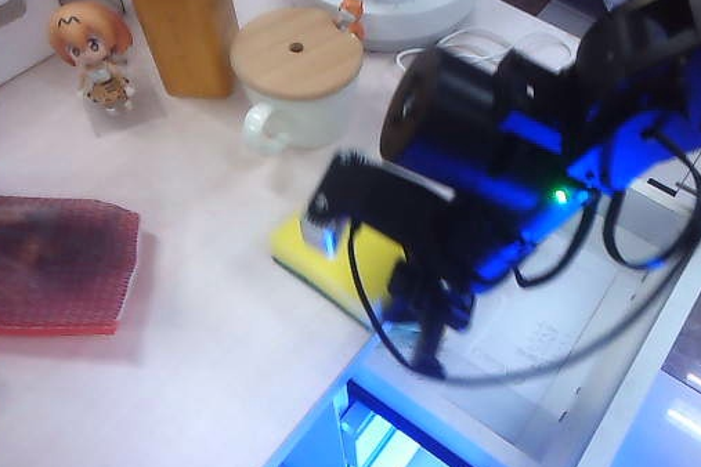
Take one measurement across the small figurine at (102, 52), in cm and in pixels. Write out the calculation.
Actual span ~ 4.7 cm
Opposite edges: (78, 67), (130, 37)
Span in the image = sqrt((130 - 78)**2 + (67 - 37)**2) = 60 px
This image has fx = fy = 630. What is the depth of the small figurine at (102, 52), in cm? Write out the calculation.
Distance = focal length * actual span / span in the image = 630 * 4.7 / 60 = 49.4 cm
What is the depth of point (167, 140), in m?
0.552
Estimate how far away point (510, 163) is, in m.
0.303
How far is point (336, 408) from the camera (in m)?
0.604
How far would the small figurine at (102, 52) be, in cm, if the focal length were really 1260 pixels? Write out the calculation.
Distance = focal length * actual span / span in the image = 1260 * 4.7 / 60 = 98.7 cm
